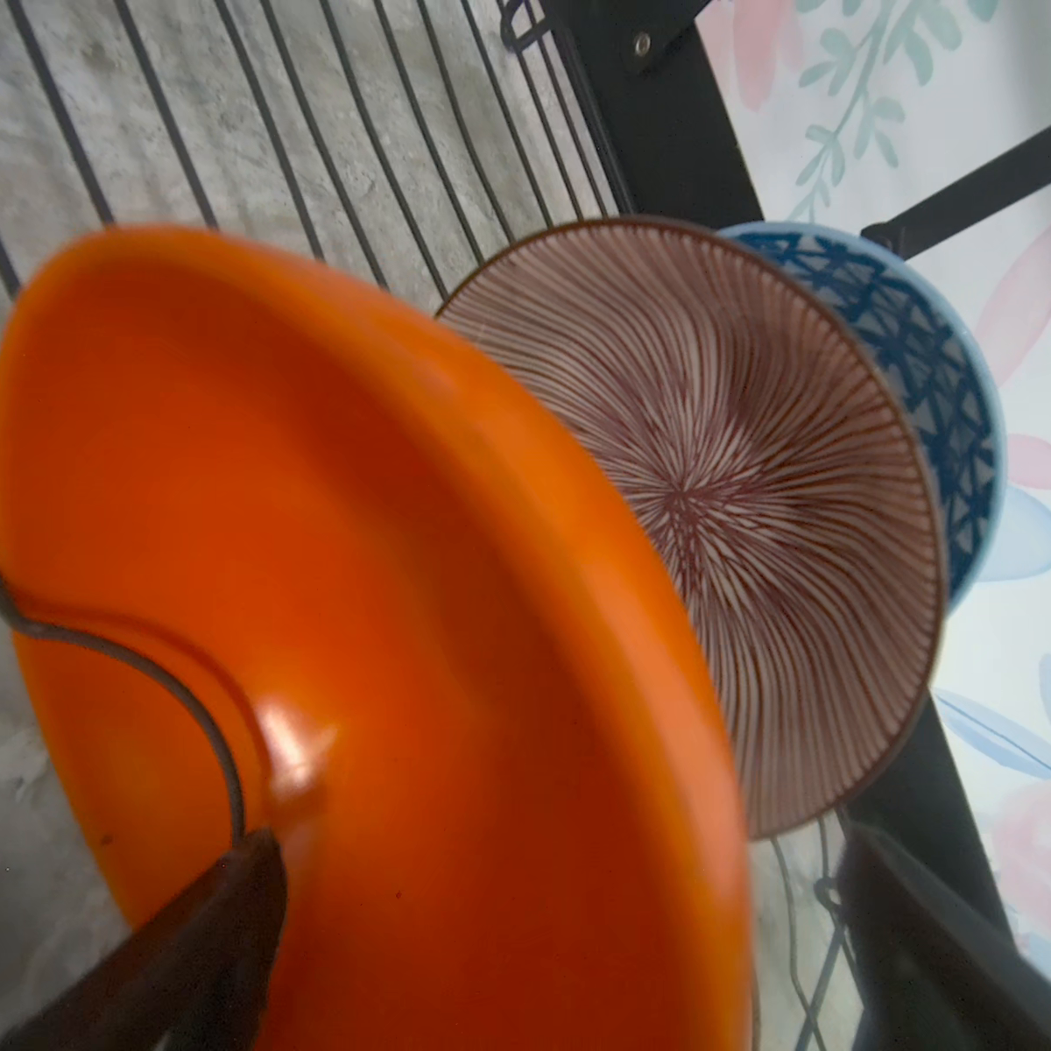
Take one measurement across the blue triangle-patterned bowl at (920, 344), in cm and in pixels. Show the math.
Real size ≈ 7.6 cm
Edge pixels: (809, 224), (994, 528)
Size in the image = √((994 − 809)² + (528 − 224)²) = 356 px
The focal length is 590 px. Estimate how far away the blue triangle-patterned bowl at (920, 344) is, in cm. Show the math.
Distance from the camera = focal length × real size / size in the image = 590 × 7.6 / 356 = 12.6 cm
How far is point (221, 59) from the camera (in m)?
0.152
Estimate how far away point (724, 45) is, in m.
0.283
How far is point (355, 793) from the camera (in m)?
0.096
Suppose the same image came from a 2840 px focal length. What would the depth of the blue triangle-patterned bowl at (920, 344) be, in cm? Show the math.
Distance from the camera = focal length × real size / size in the image = 2840 × 7.6 / 356 = 60.6 cm
